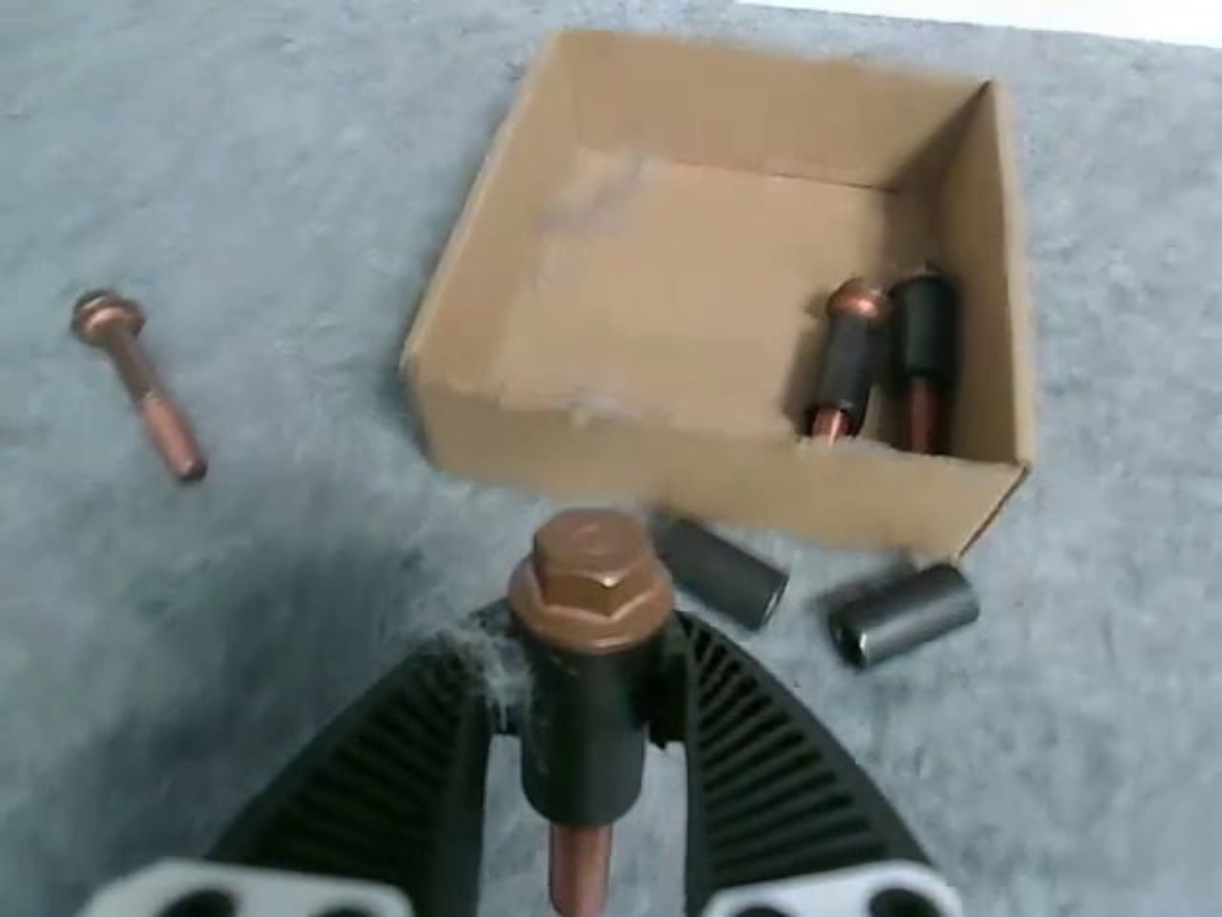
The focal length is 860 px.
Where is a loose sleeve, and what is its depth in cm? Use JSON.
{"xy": [716, 568], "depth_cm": 22.4}
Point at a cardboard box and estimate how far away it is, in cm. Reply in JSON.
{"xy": [629, 461], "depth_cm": 22.6}
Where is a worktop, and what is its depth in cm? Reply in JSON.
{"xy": [247, 629], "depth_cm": 22.8}
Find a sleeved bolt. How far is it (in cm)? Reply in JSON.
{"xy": [585, 738], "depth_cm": 11.5}
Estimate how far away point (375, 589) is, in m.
0.23
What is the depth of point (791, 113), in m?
0.30
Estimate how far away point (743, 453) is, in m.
0.21
